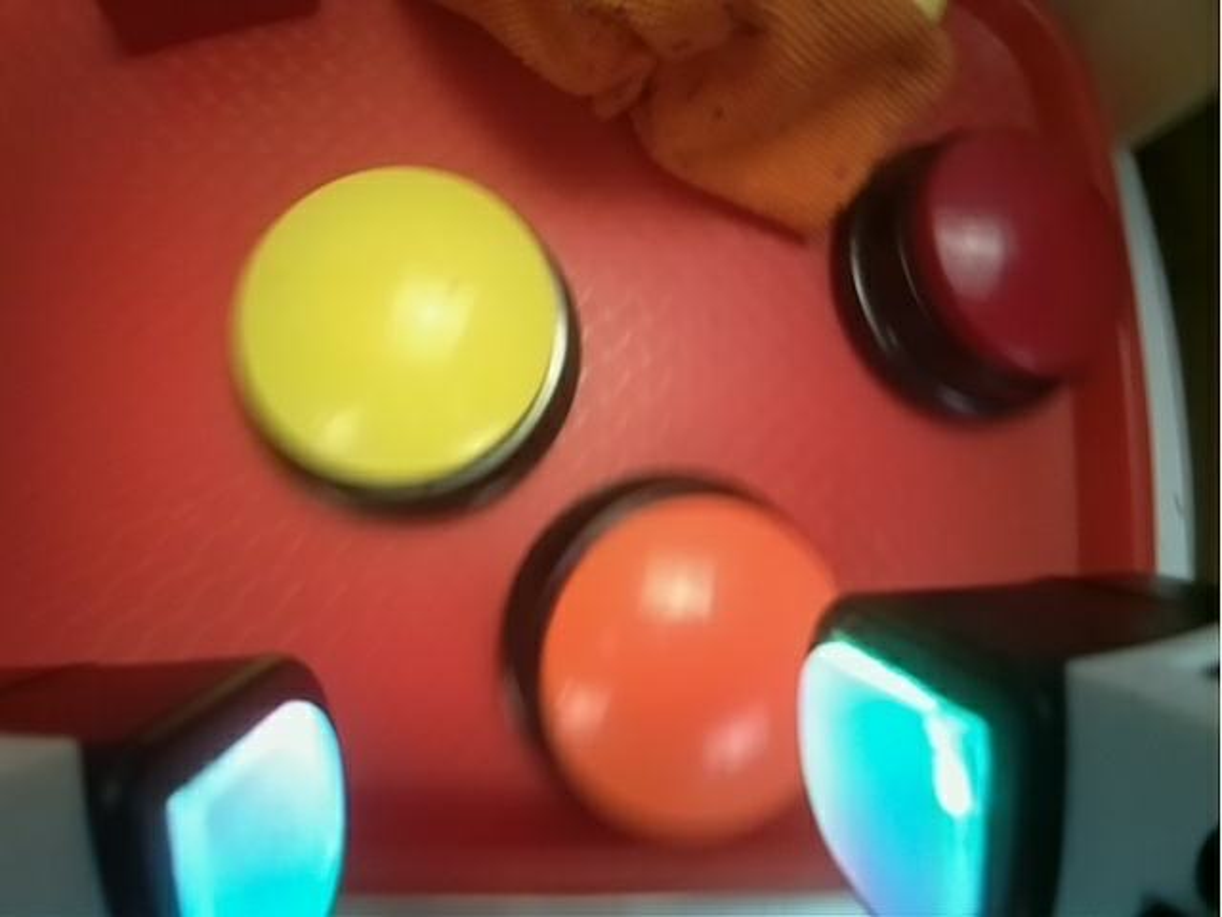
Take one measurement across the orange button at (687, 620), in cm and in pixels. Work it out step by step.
Physical size ≈ 7.4 cm
Endpoints: (650, 835), (710, 496)
Apparent size = sqrt((710 - 650)^2 + (835 - 496)^2) = 344 px
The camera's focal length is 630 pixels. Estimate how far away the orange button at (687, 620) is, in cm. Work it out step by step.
Depth = focal length * physical size / apparent size = 630 * 7.4 / 344 = 13.6 cm
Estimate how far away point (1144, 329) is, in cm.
20.0
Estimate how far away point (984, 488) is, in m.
0.181
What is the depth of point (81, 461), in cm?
15.5
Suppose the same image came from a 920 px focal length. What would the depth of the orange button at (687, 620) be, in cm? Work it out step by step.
Depth = focal length * physical size / apparent size = 920 * 7.4 / 344 = 19.8 cm
